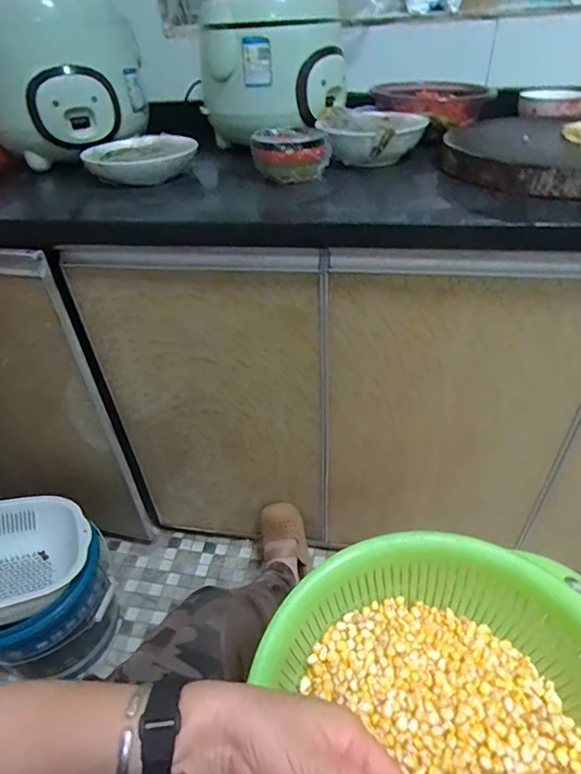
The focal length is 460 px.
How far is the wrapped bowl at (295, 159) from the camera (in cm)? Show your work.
Endpoints: (251, 154), (331, 154)
True size ≈ 12.1 cm
Size in pixels = 331 - 251 = 80 px
Depth = focal length * true size / size in pixels = 460 * 12.1 / 80 = 69.6 cm
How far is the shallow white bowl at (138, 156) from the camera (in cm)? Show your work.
Endpoints: (83, 164), (198, 147)
True size ≈ 19.9 cm
Size in pixels = sqrt((198 - 83)^2 + (164 - 147)^2) = 116 px
Depth = focal length * true size / size in pixels = 460 * 19.9 / 116 = 78.9 cm
